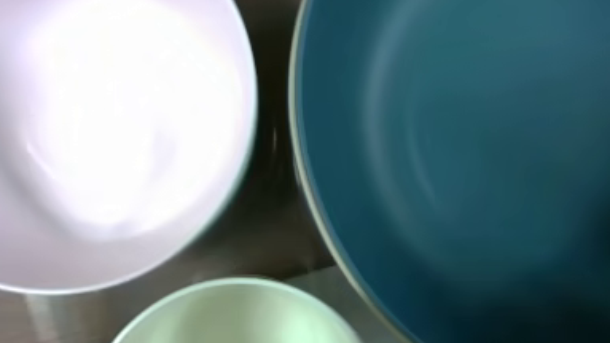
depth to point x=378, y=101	199 millimetres
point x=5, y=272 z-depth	161 millimetres
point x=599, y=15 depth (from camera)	207 millimetres
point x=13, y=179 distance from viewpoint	195 millimetres
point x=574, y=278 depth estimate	193 millimetres
